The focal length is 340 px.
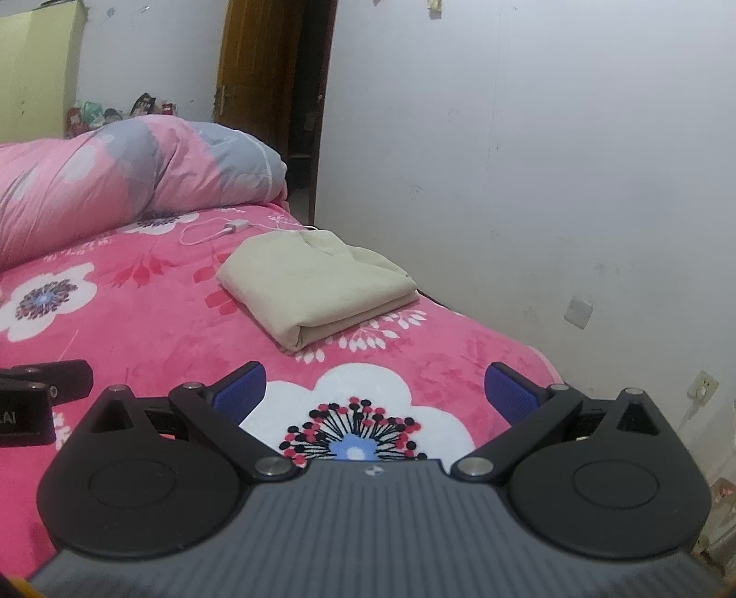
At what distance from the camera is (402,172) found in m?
1.578

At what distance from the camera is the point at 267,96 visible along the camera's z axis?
7.756 ft

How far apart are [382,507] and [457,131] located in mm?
1444

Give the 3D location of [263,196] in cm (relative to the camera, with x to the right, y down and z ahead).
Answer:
(-34.1, -27.7, 101.2)

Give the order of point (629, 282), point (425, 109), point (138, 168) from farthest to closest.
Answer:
point (425, 109) → point (629, 282) → point (138, 168)

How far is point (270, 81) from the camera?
233.2cm

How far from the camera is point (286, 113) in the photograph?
2645 mm

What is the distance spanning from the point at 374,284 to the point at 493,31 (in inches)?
47.12

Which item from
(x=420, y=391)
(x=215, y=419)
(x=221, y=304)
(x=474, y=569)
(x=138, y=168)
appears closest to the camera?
(x=474, y=569)

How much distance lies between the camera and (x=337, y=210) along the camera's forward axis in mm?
2065

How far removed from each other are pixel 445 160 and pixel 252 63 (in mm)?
1772

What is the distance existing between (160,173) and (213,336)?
604mm

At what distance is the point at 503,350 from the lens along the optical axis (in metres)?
0.436

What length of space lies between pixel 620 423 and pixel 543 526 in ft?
0.144

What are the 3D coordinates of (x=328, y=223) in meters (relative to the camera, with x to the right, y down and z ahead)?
(-0.284, -0.395, 2.155)

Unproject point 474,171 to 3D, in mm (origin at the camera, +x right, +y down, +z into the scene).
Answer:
(395, -449, 1272)

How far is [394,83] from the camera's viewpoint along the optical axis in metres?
1.474

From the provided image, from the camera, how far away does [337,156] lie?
1.959m

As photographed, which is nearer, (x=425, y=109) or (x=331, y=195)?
(x=425, y=109)

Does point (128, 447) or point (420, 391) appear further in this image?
point (420, 391)

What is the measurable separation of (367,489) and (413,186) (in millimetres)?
1577

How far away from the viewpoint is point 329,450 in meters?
0.278

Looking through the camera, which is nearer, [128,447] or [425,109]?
[128,447]
